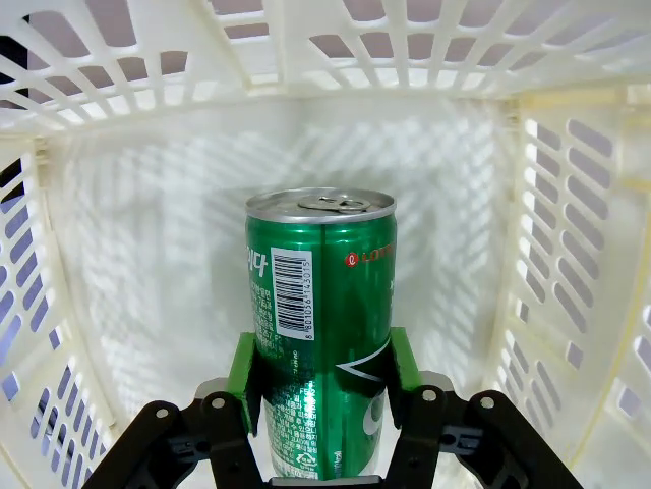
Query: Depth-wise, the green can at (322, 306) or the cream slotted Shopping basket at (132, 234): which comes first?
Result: the green can
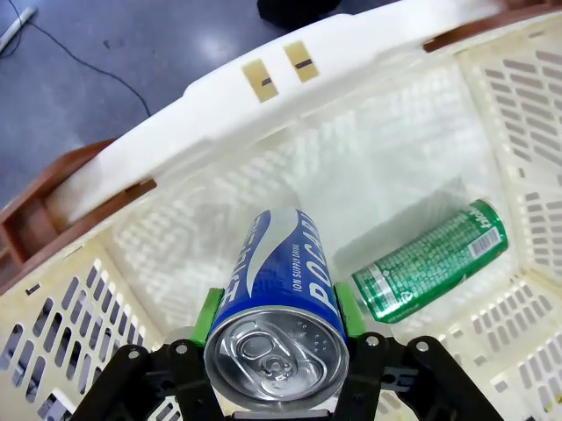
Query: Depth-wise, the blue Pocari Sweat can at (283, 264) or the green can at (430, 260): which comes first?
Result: the blue Pocari Sweat can
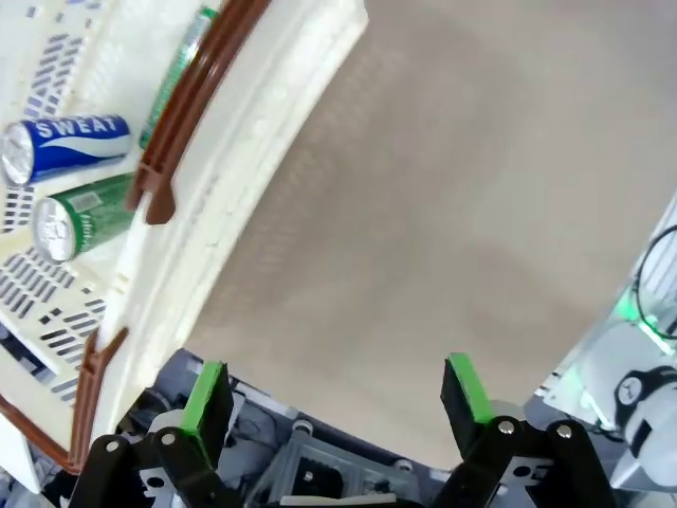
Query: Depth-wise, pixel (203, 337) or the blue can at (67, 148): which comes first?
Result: the blue can at (67, 148)
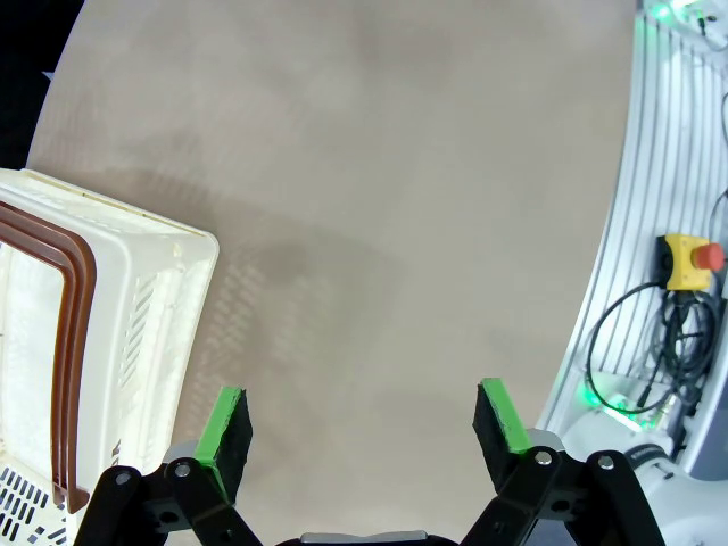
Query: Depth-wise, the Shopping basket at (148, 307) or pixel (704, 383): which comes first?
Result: the Shopping basket at (148, 307)
